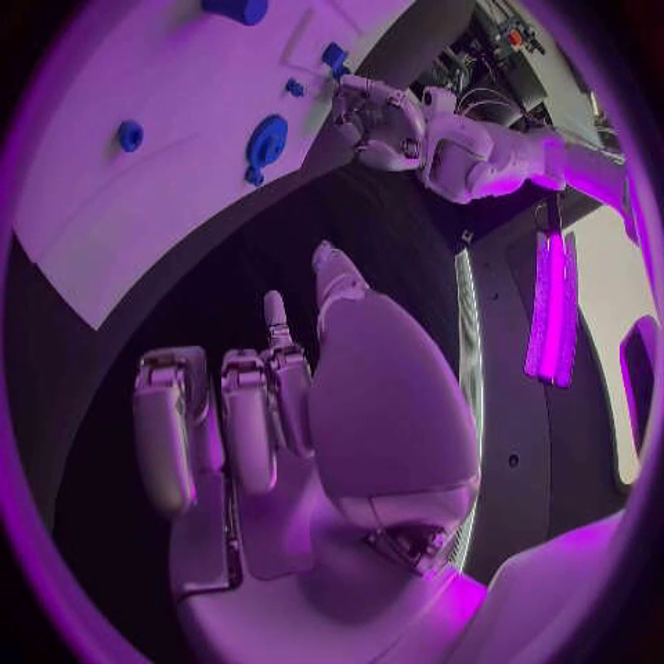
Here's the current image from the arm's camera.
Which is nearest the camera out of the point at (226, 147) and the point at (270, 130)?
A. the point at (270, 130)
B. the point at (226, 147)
B

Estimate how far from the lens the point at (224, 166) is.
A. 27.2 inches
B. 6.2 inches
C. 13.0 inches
B

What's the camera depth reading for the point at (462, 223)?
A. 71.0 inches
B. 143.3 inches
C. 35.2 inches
A

